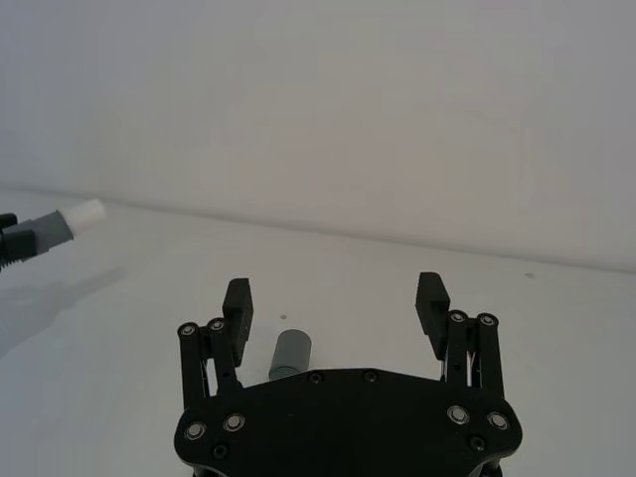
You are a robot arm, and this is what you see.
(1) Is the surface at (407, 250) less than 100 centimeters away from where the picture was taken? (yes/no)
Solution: yes
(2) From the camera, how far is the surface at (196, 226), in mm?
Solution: 471 millimeters
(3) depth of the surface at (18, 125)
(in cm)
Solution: 49 centimeters
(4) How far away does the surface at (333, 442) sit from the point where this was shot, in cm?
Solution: 10 centimeters
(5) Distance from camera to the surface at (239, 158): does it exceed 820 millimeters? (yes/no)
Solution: no
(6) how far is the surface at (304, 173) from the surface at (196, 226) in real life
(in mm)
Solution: 148 millimeters
